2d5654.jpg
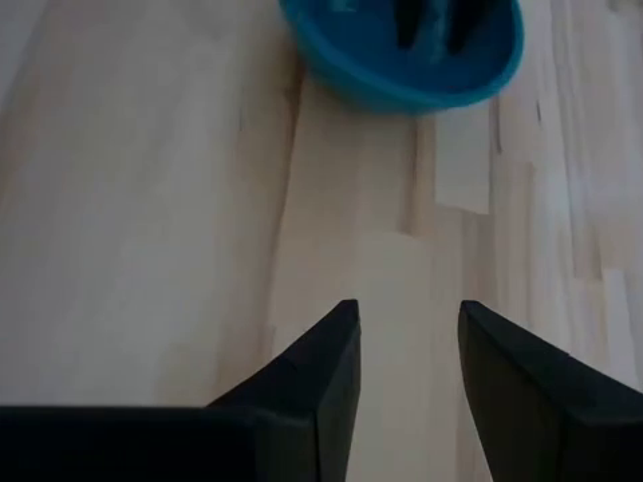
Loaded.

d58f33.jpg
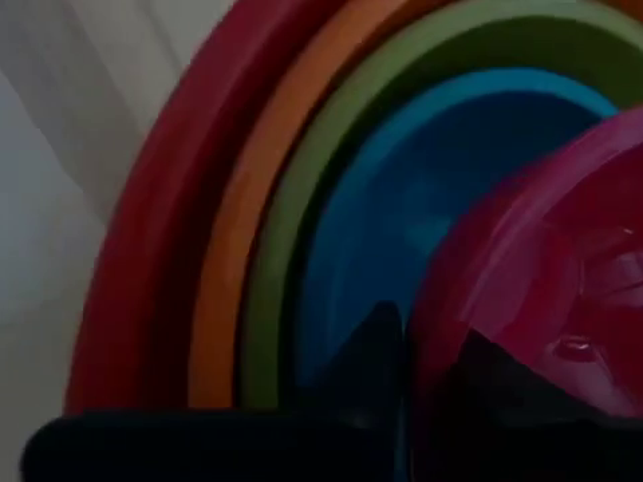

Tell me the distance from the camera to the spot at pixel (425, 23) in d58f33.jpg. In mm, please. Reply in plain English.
Looks like 99 mm.
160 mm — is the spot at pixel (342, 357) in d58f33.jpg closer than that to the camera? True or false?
True
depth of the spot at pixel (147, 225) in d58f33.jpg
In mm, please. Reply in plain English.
I'd estimate 86 mm.
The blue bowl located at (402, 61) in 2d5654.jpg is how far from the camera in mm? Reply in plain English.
It's 275 mm away.
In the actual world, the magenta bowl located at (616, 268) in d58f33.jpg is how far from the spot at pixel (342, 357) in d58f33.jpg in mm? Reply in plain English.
Looks like 106 mm.
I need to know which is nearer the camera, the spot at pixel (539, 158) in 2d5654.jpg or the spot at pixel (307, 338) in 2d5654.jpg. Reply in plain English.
The spot at pixel (307, 338) in 2d5654.jpg sits closer.
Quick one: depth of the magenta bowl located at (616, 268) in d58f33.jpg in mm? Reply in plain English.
I'd say 129 mm.
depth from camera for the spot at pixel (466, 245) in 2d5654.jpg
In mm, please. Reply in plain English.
The depth is 269 mm.
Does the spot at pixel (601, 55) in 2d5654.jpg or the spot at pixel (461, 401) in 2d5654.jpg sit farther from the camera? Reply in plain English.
Probably the spot at pixel (601, 55) in 2d5654.jpg.
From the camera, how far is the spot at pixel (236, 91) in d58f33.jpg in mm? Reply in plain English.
I'd say 89 mm.
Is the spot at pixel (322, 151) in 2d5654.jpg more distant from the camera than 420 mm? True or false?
False
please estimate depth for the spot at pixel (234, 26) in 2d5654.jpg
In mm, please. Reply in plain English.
It's about 271 mm away.
